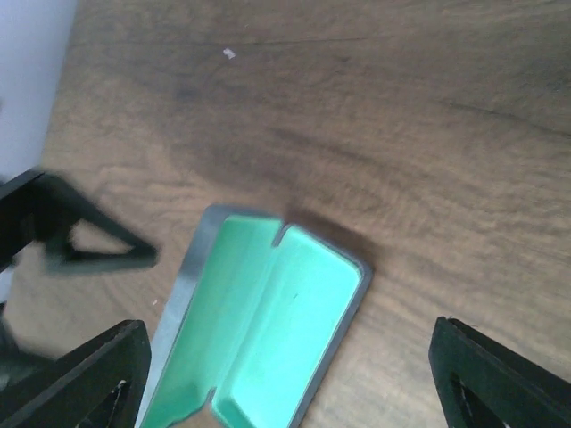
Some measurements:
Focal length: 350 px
1. Tell me the sideways offset of the teal case near (266, 296) relative to the end effector. Use cm.
From here, 1.6 centimetres to the left.
2. Forward gap along the tool axis between gripper tips and the teal case near (266, 296) (cm)?
Looks like 13.5 centimetres.
